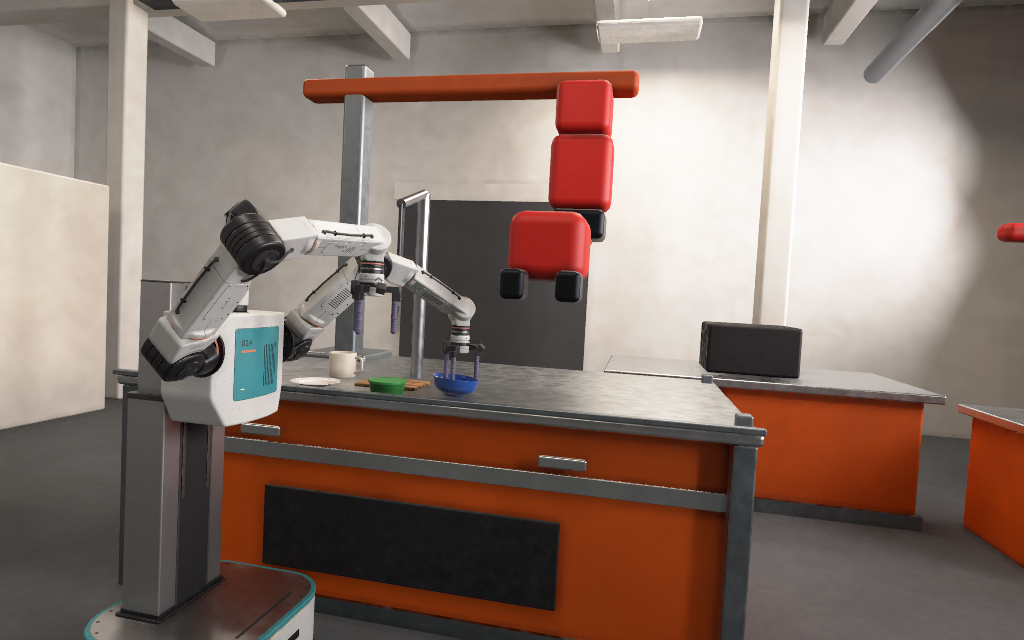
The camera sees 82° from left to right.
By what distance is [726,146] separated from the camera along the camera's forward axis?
6198 mm

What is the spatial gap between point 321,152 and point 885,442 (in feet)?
21.369

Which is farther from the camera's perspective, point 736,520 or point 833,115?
point 833,115

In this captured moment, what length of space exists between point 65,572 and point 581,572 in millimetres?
2051

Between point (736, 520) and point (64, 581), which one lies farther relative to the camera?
point (64, 581)

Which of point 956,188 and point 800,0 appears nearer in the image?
point 800,0

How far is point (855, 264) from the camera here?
5.974 metres

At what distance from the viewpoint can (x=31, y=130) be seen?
24.243 ft

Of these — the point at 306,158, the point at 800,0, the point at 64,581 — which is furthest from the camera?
the point at 306,158

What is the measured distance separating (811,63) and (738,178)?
1.334 m

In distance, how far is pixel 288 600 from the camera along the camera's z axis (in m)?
1.732

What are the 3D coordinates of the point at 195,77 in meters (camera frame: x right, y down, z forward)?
(-4.070, -3.118, 7.526)

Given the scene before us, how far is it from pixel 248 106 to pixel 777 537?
744.9 centimetres

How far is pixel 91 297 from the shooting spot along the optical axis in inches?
194.55

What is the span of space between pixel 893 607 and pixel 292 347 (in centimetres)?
255.8

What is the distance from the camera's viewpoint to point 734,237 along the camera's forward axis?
621.1cm

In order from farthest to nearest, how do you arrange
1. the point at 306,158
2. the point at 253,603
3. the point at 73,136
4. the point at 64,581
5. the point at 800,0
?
1. the point at 73,136
2. the point at 306,158
3. the point at 800,0
4. the point at 64,581
5. the point at 253,603

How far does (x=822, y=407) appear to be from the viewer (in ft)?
11.028

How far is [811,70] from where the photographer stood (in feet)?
19.692

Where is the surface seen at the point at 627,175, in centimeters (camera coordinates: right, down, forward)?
(126.8, -158.6, 642.4)

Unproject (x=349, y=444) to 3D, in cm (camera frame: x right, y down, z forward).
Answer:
(-58.5, 44.8, 210.5)

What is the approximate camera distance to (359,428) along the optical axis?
2095 mm

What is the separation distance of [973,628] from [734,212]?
461.3 cm
